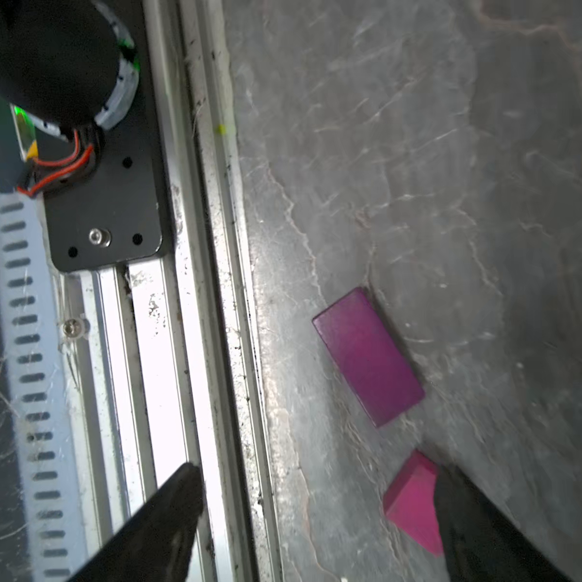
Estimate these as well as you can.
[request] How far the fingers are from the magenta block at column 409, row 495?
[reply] 83 mm
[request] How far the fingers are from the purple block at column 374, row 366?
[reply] 70 mm
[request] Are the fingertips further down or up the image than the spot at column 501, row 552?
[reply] up
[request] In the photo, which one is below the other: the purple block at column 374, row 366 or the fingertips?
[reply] the fingertips
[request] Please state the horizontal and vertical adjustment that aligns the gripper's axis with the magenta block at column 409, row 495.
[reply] right by 39 mm / down by 63 mm
